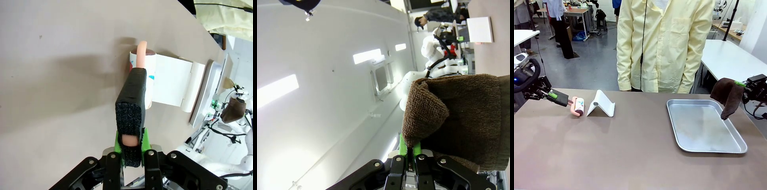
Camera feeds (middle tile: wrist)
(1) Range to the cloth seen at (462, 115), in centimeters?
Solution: The depth is 11.7cm.
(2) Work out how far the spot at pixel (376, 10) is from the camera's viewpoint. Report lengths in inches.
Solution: Roughly 127.7in.
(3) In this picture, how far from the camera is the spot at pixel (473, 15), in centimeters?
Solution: 62.8cm.
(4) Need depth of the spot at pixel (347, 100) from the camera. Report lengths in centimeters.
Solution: Around 232.4cm.
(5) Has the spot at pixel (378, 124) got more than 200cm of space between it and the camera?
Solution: yes
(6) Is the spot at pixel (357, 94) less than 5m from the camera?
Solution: yes
